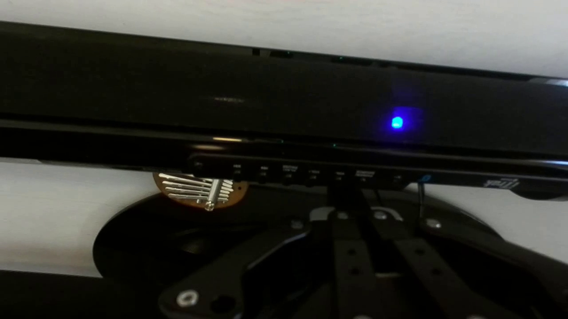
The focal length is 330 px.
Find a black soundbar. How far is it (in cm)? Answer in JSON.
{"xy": [121, 101], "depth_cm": 15.4}
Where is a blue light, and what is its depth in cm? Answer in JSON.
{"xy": [397, 123], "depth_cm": 16.7}
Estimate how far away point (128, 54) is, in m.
0.165
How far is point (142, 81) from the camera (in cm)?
16.0
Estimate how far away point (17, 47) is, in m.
0.158
